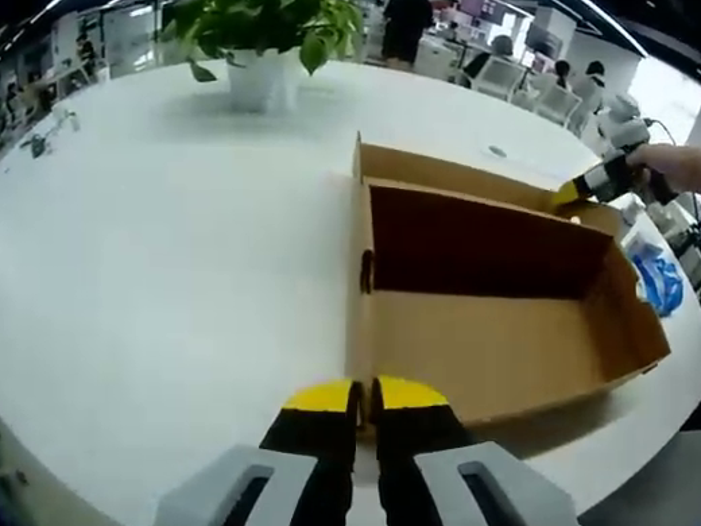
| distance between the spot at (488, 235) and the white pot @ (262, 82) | 455 mm. |
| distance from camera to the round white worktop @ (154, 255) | 236 mm. |
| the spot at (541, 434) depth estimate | 168 mm. |
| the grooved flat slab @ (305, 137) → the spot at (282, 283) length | Grooved flat slab not found. |
